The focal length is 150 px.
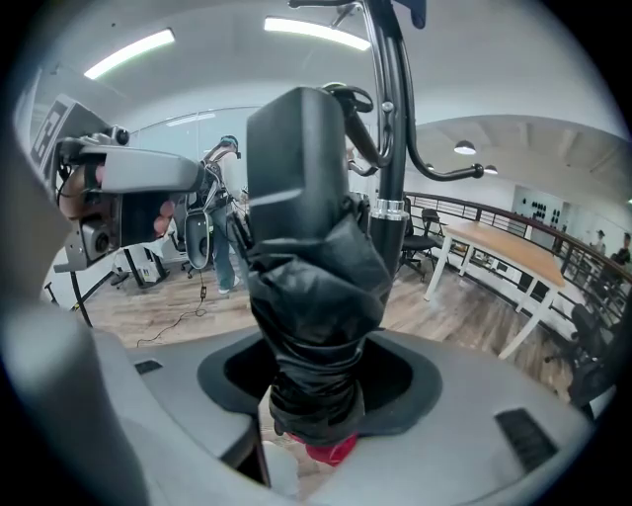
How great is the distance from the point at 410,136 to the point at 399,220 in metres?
0.107

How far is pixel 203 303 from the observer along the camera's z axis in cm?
130.9

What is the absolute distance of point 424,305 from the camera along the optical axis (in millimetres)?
1234

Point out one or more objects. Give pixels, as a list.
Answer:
- folded black umbrella (310, 296)

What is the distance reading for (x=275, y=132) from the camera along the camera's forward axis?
0.048 m

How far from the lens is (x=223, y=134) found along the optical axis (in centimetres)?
184.5

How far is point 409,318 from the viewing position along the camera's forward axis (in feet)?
3.682

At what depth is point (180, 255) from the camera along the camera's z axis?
2.034 m

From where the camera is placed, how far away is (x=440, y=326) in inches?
38.68

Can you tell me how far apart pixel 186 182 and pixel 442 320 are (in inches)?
67.32

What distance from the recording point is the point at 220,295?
1.445 meters

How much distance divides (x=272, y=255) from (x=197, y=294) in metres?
2.017

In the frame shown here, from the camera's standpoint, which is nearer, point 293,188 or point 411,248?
point 293,188

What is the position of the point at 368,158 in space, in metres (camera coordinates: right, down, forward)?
(0.043, -0.076, 0.107)

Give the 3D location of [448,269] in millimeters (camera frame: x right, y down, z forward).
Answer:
(1936, 277, 1752)

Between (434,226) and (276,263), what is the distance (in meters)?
2.571
